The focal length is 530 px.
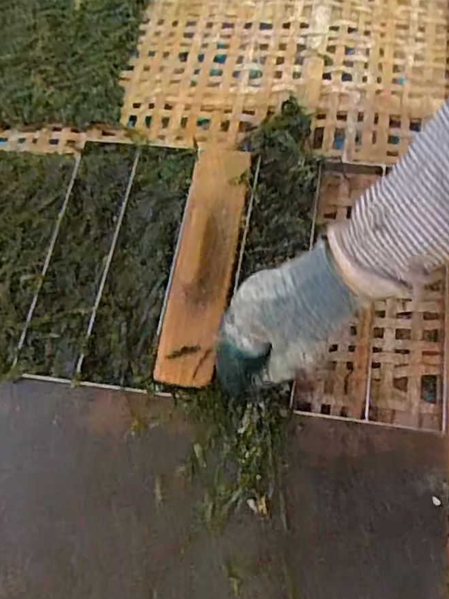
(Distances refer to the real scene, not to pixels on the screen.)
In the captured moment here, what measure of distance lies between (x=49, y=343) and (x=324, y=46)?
1.383 ft

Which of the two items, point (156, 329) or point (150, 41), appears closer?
point (156, 329)

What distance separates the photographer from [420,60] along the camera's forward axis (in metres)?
0.562

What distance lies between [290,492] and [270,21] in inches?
19.87

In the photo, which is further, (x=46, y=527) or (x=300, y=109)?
(x=300, y=109)

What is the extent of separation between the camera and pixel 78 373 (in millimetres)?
463

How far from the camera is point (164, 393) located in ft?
1.451

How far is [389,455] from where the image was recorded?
0.404 m

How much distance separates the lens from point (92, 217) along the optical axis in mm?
525

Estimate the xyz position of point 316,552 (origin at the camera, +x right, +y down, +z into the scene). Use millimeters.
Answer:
(68, 184, 386)

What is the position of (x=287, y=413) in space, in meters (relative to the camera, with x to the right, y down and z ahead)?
(0.050, 0.090, 0.419)

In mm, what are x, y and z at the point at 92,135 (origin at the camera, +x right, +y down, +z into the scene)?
(-136, -172, 572)

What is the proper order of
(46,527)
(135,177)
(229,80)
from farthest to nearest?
(229,80)
(135,177)
(46,527)

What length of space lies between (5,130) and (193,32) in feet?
0.767

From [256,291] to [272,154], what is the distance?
0.565 feet

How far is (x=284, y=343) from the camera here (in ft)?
1.289

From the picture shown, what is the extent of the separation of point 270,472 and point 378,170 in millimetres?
297

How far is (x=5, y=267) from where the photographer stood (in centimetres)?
51.5

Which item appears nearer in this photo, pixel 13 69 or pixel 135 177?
pixel 135 177

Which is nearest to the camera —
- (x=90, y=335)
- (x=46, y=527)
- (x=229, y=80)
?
(x=46, y=527)

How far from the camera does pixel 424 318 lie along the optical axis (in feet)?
1.515

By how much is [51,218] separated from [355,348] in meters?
0.310

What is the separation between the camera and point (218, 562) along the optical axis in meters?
0.395
